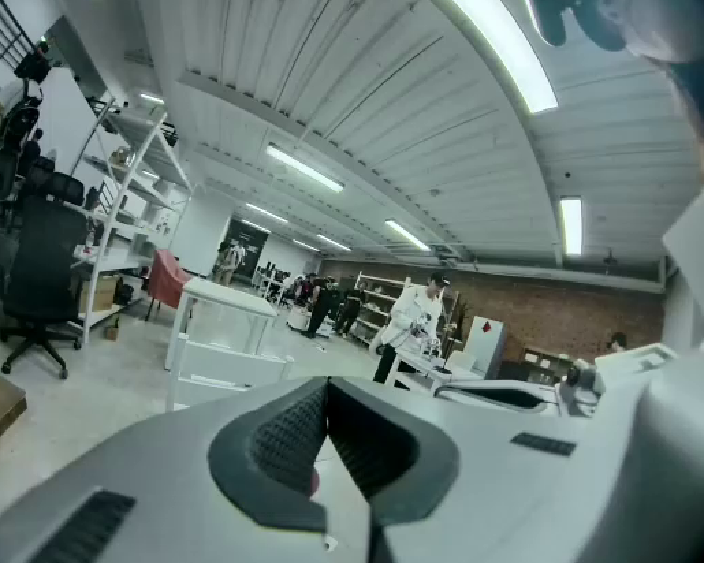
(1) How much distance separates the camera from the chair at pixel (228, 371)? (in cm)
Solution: 53.8 cm.
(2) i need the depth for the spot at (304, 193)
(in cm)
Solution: 415.8 cm.
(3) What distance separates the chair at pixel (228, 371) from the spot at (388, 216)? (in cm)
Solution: 410.4 cm.
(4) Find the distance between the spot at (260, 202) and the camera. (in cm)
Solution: 481.1 cm.
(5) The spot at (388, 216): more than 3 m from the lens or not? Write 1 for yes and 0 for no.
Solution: 1
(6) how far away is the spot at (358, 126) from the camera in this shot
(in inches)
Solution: 78.9 in.
